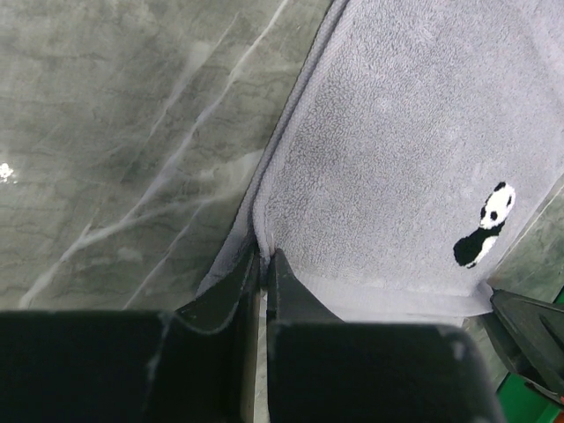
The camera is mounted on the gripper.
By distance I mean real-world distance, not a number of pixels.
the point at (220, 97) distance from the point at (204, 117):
9 millimetres
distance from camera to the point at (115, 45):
98 millimetres
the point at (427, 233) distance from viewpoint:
208 millimetres
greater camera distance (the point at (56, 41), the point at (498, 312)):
the point at (498, 312)
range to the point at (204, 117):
120 millimetres
